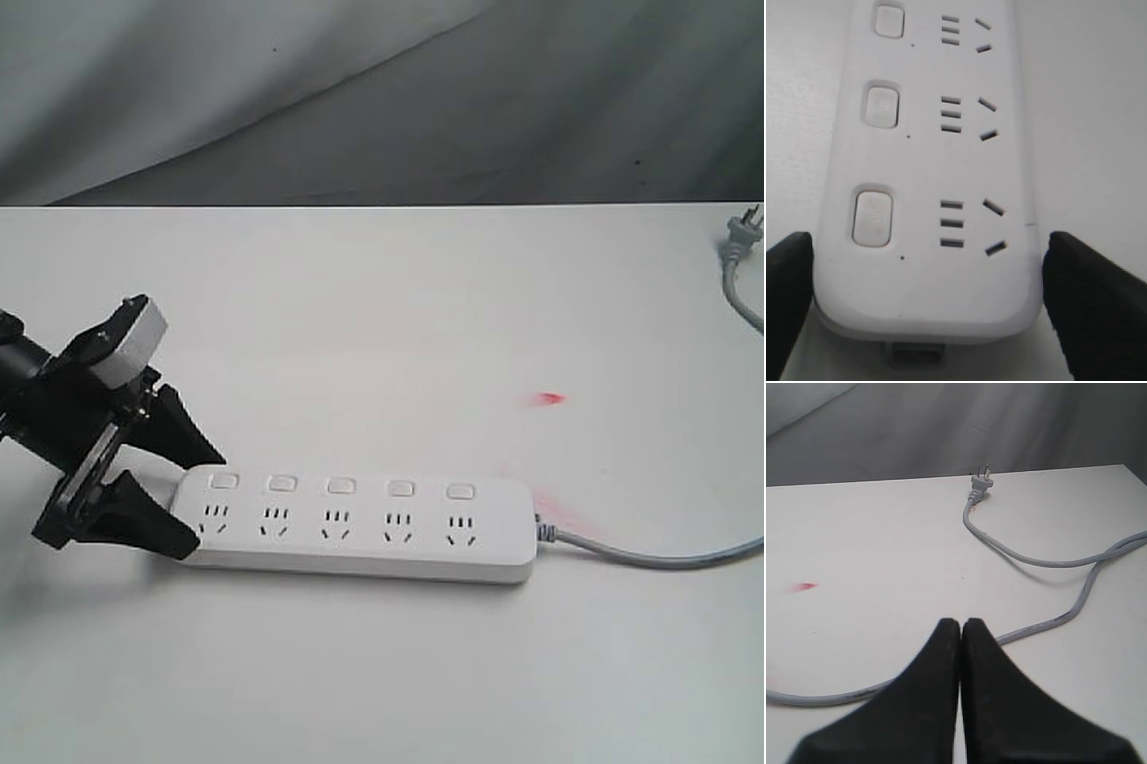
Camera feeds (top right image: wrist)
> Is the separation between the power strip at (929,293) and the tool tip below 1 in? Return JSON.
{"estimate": true}
